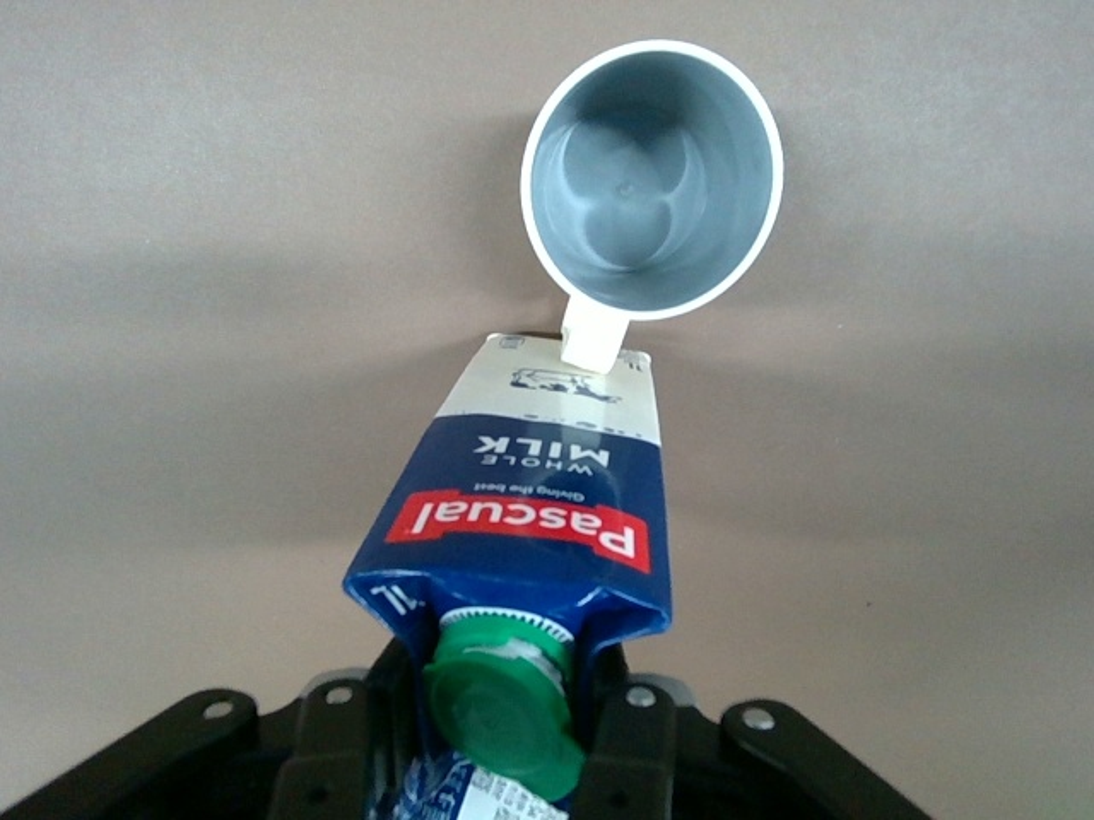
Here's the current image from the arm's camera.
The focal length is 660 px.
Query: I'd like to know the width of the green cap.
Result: 0.029 m
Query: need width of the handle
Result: 0.022 m
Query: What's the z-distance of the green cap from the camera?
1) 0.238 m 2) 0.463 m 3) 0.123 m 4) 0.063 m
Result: 3
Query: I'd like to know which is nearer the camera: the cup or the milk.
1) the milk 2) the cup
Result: 1
